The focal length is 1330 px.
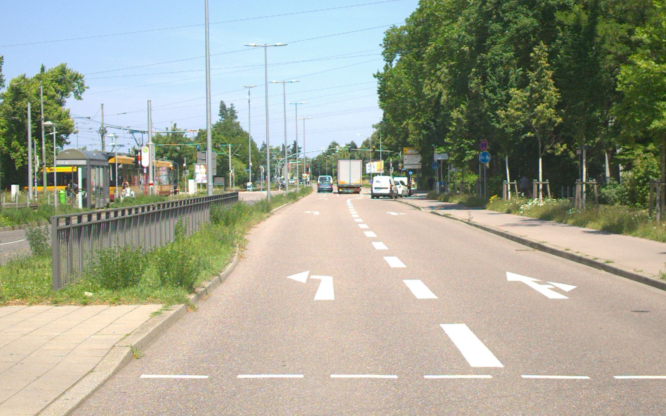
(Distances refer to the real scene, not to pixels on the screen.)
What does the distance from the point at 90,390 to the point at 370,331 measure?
4255 millimetres

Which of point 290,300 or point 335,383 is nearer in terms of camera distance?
point 335,383

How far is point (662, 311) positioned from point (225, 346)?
571 cm

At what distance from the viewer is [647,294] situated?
1732cm

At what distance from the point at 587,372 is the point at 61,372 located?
405 cm

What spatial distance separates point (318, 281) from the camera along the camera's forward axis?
63.4ft

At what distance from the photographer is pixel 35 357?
1059 cm

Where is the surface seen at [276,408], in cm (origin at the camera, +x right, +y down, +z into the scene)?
(-37, 129, 865)

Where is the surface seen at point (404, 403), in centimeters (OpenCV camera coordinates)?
(47, 129, 884)

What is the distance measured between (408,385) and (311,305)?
5.88 meters

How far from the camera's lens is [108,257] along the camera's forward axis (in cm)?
1573

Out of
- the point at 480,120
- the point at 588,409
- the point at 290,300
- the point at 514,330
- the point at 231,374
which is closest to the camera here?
the point at 588,409

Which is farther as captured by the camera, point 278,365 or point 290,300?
point 290,300

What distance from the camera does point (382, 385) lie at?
9.58m

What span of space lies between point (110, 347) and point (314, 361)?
5.64 feet

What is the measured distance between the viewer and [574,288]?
18106 mm

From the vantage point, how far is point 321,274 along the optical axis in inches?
802

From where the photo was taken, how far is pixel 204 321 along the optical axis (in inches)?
545

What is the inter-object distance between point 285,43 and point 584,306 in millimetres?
56640

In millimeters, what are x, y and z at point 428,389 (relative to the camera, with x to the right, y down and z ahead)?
(673, 1275, 9403)

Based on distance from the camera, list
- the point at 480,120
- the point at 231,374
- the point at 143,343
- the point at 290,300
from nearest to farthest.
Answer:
the point at 231,374 < the point at 143,343 < the point at 290,300 < the point at 480,120

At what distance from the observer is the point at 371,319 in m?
14.0

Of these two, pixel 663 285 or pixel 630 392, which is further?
pixel 663 285
